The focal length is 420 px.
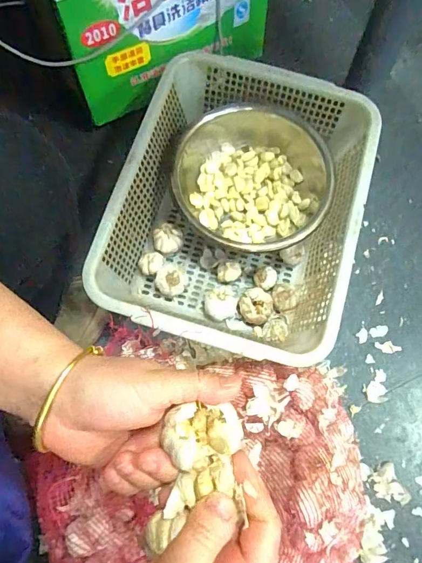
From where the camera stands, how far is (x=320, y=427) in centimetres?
57.6

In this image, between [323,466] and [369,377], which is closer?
[323,466]

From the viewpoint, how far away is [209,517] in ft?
0.762

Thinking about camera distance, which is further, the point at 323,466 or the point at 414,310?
the point at 414,310

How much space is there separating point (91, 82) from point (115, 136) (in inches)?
4.80

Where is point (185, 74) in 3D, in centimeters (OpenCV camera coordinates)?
(-4.5, -36.6, 74.0)

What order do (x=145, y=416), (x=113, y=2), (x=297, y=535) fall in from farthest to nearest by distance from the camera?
1. (x=113, y=2)
2. (x=297, y=535)
3. (x=145, y=416)

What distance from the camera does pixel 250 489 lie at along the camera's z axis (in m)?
0.249

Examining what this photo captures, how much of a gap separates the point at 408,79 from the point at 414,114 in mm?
74

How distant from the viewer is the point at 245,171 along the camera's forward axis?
2.572 ft

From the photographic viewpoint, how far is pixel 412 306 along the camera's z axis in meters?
0.735

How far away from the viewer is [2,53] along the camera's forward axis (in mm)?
647

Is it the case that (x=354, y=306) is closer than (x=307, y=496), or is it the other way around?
(x=307, y=496)

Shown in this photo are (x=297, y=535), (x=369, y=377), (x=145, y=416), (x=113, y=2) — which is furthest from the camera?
(x=369, y=377)

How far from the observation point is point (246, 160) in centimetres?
78.6

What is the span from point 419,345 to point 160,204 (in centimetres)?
51.8

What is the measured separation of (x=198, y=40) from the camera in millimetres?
746

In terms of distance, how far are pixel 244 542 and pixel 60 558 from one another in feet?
1.628

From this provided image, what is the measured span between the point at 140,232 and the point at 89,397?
50.4 centimetres

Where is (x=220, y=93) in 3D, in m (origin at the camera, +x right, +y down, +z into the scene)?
(0.018, -0.345, 0.768)

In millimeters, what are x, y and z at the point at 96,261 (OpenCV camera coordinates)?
(-168, -30, 616)

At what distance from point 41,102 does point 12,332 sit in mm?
634

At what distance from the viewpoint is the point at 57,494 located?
22.48 inches
